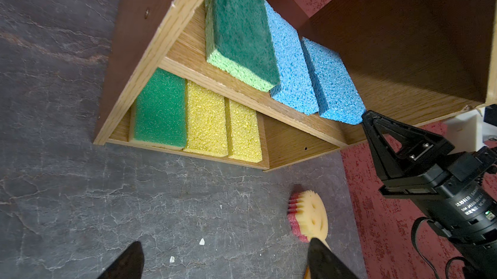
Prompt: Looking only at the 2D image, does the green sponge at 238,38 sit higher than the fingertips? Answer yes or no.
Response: Yes.

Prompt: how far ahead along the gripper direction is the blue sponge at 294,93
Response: 14.5 cm.

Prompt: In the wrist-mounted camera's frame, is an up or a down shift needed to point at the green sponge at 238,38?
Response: Up.

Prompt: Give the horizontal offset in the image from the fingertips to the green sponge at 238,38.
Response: Right 1.3 cm.

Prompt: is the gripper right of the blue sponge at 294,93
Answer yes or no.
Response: No.

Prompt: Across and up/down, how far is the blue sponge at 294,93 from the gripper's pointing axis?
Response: Right 7.5 cm / up 3.0 cm.

